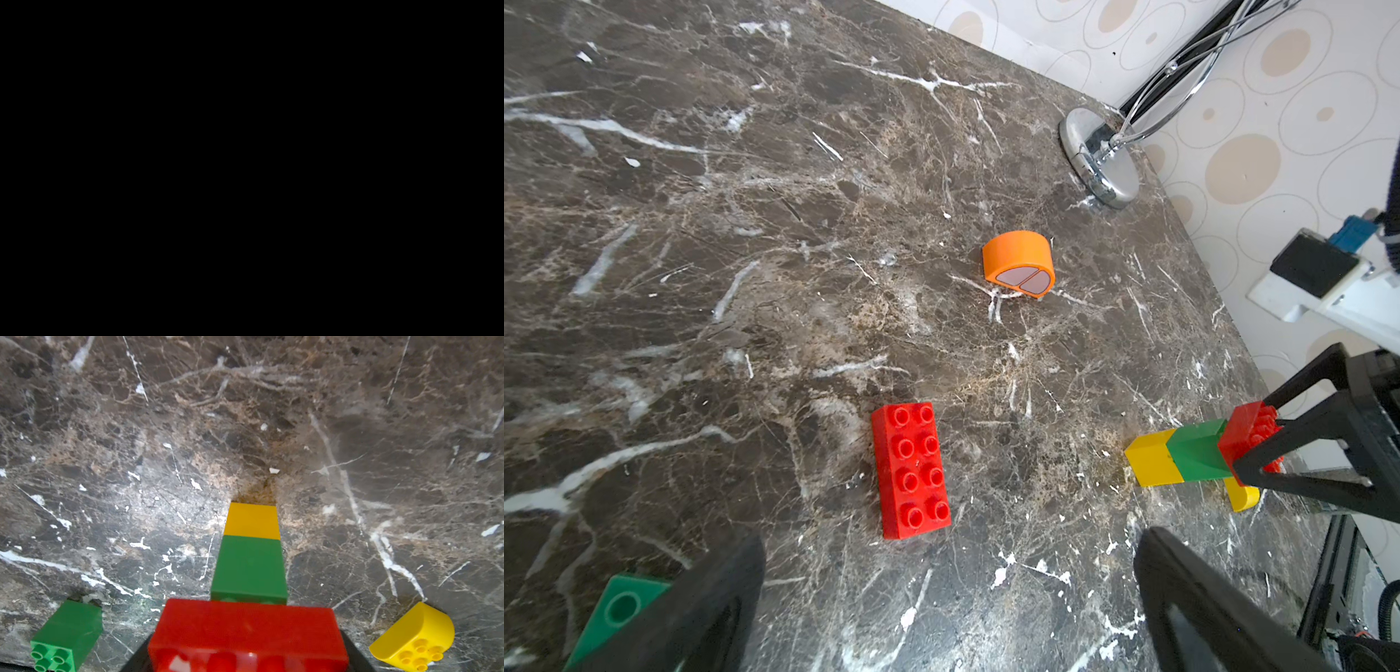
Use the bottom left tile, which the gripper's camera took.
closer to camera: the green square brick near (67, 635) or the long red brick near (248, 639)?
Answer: The long red brick
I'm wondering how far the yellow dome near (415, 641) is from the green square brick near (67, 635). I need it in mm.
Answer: 276 mm
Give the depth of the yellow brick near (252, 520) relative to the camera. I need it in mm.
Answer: 141 mm
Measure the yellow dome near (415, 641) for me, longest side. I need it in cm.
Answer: 5.9 cm
